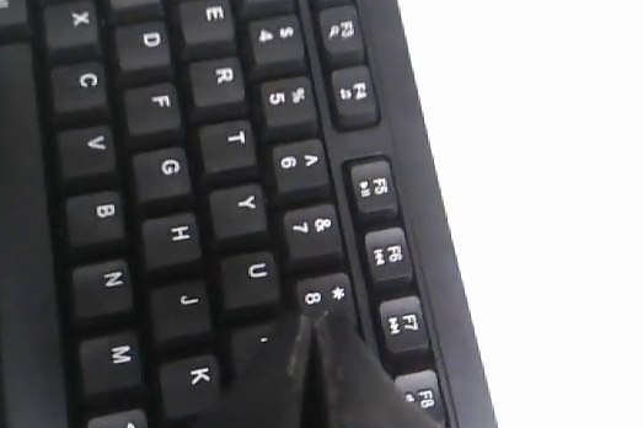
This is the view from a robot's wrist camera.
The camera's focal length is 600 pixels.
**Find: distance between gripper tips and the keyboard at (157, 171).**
About 77 millimeters.

